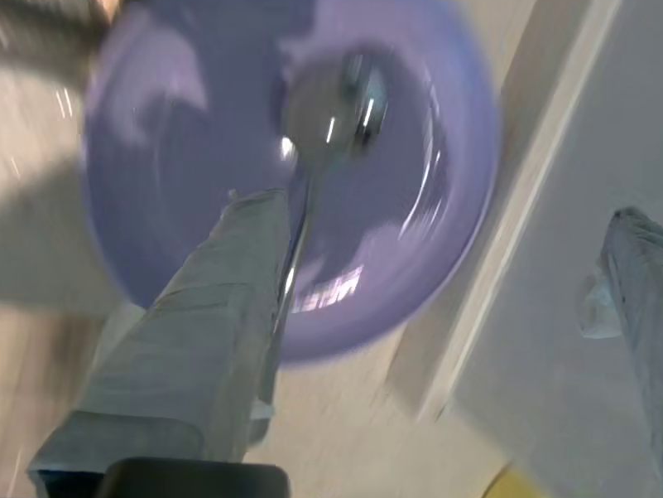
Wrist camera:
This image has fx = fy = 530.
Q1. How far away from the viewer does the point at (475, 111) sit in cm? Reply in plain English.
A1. 28.1 cm.

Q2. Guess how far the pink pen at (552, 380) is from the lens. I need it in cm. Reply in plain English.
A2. I don't see any pink pen in this image.

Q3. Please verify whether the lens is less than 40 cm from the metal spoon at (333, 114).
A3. Yes

